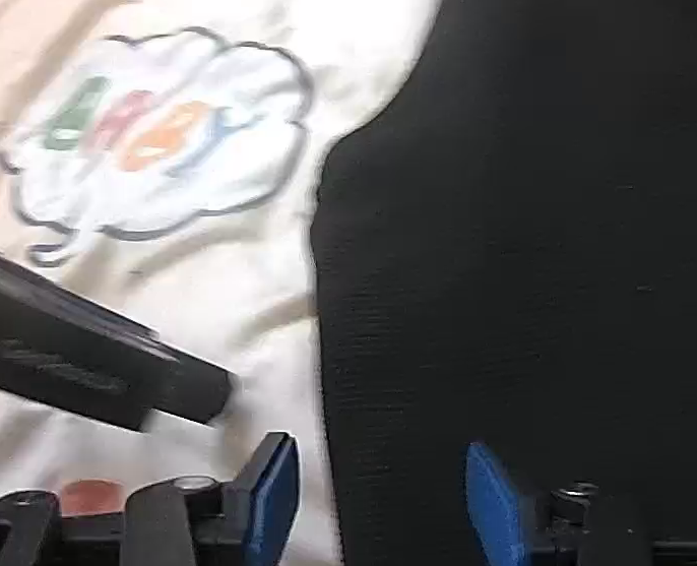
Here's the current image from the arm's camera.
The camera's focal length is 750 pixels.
point (393, 89) distance from viewpoint - 30.2 cm
line length point (393, 89) to point (645, 100) - 10.4 cm
est. distance point (631, 237) to point (150, 309) - 17.5 cm
camera depth of point (303, 507) - 22.2 cm
distance from camera to point (150, 309) - 28.3 cm
camera depth of point (631, 237) - 22.0 cm
